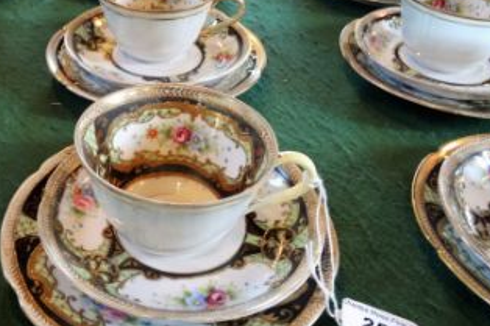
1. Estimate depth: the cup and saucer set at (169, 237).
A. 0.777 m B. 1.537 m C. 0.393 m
C
